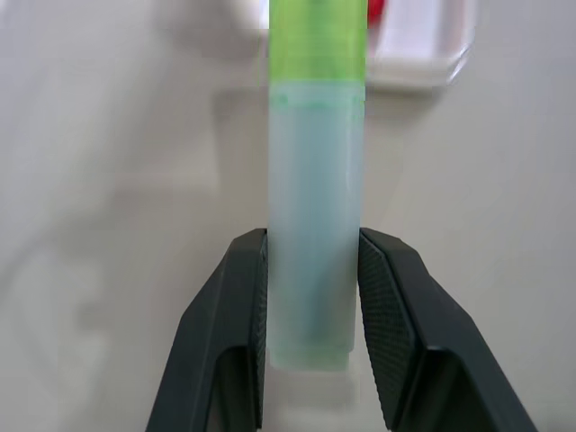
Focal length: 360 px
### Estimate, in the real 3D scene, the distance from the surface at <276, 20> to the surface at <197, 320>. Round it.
About 3 in, straight-line.

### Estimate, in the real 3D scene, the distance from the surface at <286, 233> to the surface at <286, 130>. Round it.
About 1 in, straight-line.

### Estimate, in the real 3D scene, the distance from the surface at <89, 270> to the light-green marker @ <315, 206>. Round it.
About 5 in, straight-line.

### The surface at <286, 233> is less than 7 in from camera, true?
Yes

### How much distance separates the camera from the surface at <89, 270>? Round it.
Depth: 6 in.

